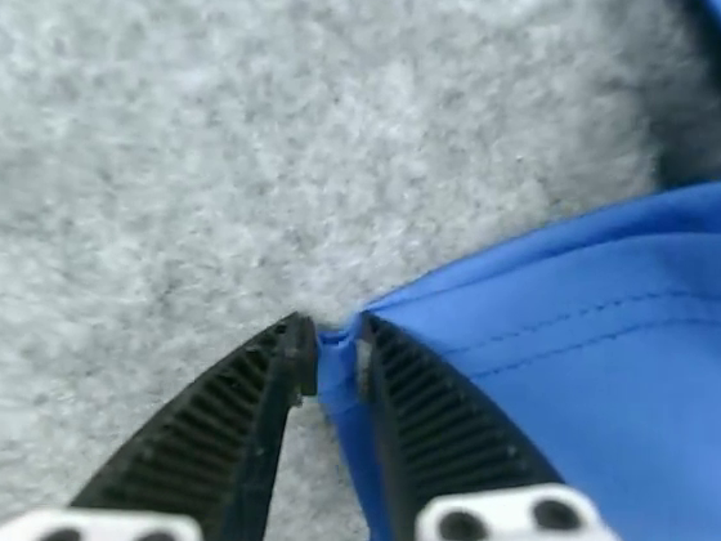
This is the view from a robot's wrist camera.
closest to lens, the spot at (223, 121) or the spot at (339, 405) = The spot at (223, 121).
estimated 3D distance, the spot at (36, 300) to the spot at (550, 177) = 101 millimetres.
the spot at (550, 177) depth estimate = 113 millimetres.
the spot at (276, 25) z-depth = 93 millimetres.
